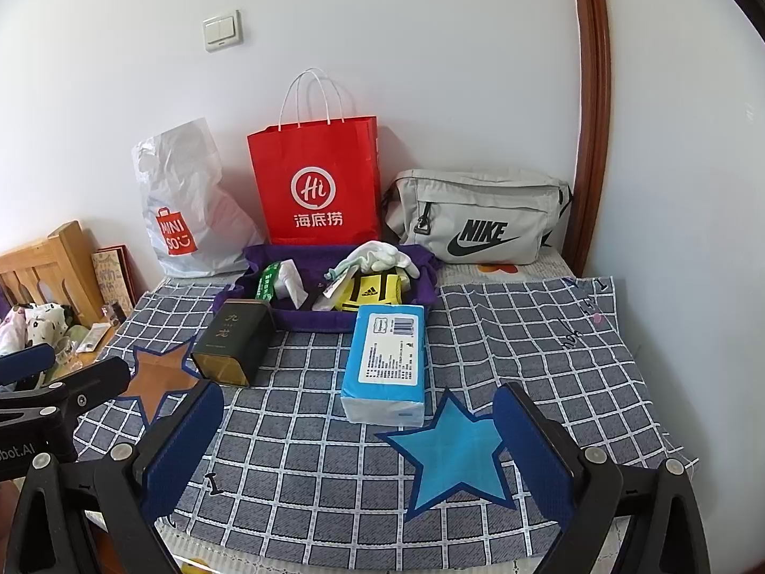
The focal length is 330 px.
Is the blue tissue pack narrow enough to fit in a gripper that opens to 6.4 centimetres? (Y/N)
N.

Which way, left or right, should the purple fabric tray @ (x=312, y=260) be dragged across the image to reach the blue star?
Right.

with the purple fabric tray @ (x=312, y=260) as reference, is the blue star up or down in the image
Down.

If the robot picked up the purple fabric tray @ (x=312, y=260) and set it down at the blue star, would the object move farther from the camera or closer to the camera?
Closer.

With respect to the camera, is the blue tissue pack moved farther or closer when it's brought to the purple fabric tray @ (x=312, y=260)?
Farther.

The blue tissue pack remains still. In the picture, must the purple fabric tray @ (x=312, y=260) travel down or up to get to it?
Down.

